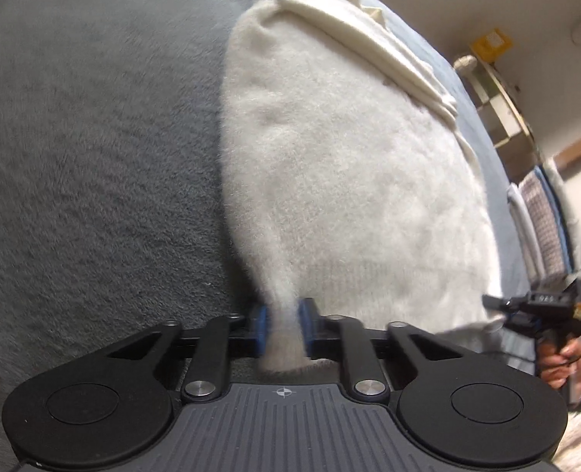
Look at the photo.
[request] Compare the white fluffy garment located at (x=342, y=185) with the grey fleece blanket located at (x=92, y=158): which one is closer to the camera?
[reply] the grey fleece blanket
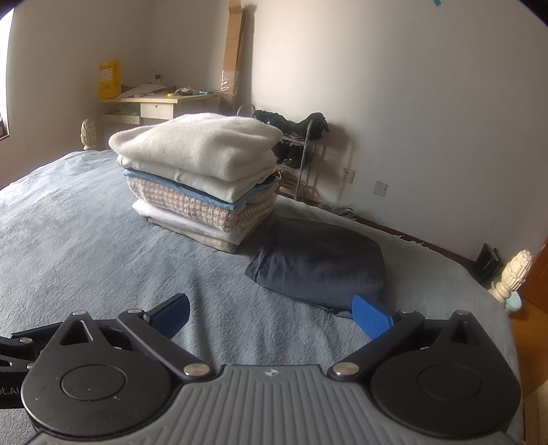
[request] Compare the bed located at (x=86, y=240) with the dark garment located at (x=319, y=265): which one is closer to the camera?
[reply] the bed
